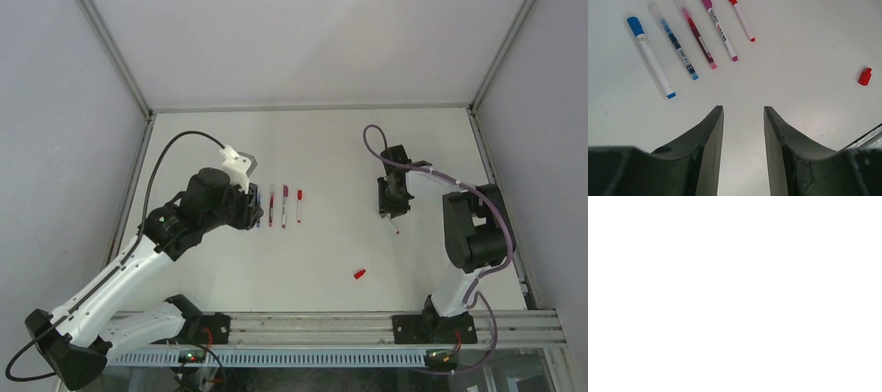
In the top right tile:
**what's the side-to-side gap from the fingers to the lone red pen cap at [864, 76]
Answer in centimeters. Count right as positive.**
23.0

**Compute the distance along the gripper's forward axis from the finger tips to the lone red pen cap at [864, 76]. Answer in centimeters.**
17.8

